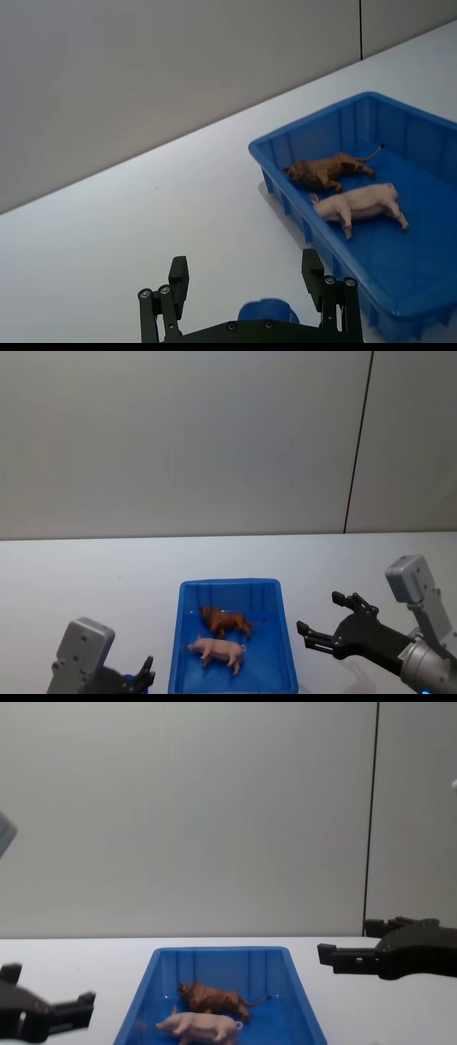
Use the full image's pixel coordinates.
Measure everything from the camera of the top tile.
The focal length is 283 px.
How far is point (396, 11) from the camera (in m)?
0.576
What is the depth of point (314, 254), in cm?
16.7
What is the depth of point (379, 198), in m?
0.266
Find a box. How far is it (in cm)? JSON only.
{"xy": [314, 129], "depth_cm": 34.1}
